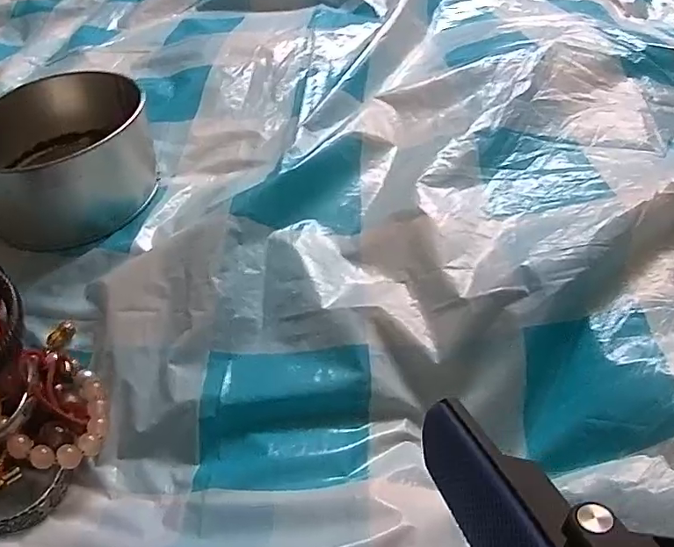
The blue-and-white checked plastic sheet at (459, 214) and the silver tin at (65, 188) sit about 16.7 centimetres from each other.
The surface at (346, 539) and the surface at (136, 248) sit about 15.8 centimetres from each other.
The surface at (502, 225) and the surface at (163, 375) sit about 13.9 centimetres from each other.
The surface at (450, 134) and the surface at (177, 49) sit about 22.1 centimetres from each other.
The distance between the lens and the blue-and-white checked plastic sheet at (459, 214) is 21.4 centimetres.
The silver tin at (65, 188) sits 21.1 centimetres from the camera.
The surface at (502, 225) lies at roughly 20.6 centimetres from the camera.
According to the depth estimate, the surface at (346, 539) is 13.4 centimetres from the camera.
